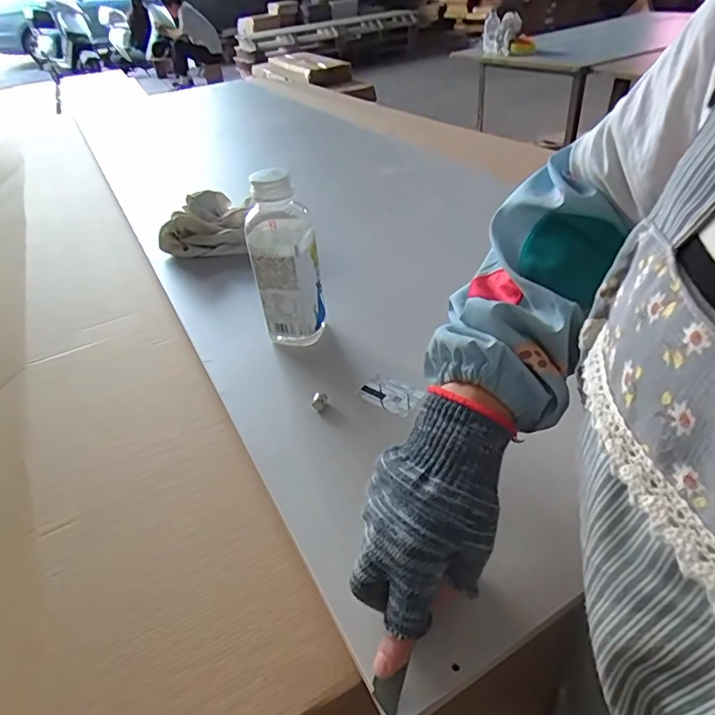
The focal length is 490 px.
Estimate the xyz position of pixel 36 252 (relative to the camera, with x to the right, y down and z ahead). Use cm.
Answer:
(-57.2, -18.7, 88.1)

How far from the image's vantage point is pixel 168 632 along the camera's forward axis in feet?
1.122

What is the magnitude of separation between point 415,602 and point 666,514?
174mm

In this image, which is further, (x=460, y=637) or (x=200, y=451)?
(x=200, y=451)

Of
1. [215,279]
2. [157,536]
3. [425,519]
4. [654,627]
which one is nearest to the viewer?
[654,627]

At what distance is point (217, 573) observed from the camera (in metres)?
0.372

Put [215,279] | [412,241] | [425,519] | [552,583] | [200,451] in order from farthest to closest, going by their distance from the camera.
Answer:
[412,241], [215,279], [200,451], [552,583], [425,519]

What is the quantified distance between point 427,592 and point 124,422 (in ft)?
1.196

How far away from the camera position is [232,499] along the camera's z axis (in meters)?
0.424

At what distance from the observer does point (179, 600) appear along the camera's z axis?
1.175 feet

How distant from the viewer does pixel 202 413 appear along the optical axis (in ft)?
1.666

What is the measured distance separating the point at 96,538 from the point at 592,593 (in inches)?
14.86

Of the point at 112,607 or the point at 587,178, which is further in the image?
the point at 112,607

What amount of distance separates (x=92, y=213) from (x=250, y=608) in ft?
3.011

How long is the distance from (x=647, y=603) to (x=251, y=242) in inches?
16.95

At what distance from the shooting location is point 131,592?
1.196 feet

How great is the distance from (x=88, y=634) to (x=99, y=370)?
316 millimetres

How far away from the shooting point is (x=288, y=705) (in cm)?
30.2

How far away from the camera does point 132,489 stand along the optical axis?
1.442ft

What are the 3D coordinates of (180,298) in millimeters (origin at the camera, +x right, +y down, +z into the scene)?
(-238, -80, 666)

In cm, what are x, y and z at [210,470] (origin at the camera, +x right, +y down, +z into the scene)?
(-13.5, 10.4, 45.2)

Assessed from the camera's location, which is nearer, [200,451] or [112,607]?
[112,607]

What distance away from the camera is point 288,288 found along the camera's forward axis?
504mm
